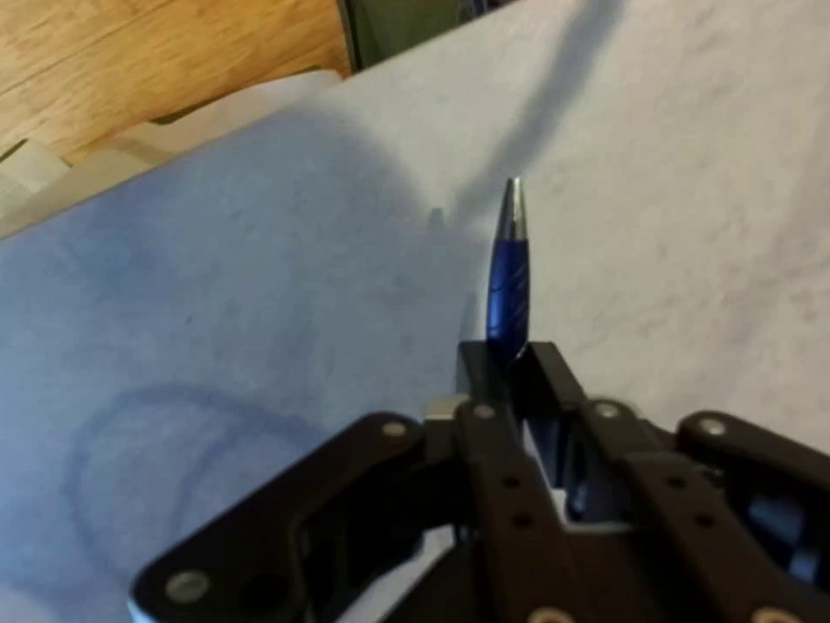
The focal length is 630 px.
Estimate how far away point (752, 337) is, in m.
0.238
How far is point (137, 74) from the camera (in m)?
0.952
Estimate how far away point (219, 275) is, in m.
0.237
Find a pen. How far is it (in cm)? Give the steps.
Pixel: (509, 291)
Edge pixels: (506, 367), (510, 178)
Size in pixels = sqrt((510 - 506)**2 + (367 - 178)**2) = 189 px
Real size ~ 5.1 cm
Distance from the camera = focal length * real size / size in pixels = 630 * 5.1 / 189 = 17.0 cm
